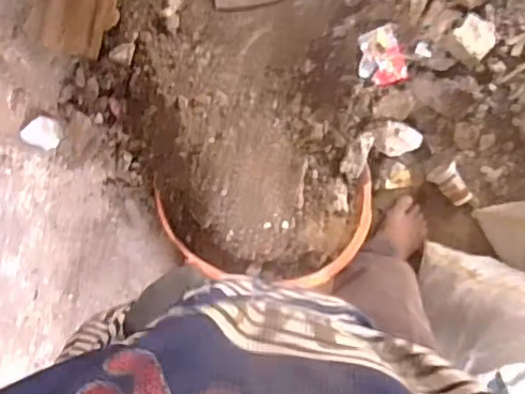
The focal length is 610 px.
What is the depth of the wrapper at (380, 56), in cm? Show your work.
Edge pixels: (383, 25), (383, 88)
Physical span ≈ 13.1 cm
Apparent span = 88 - 25 = 63 px
Distance from the camera = focal length * physical span / apparent span = 610 * 13.1 / 63 = 126.8 cm
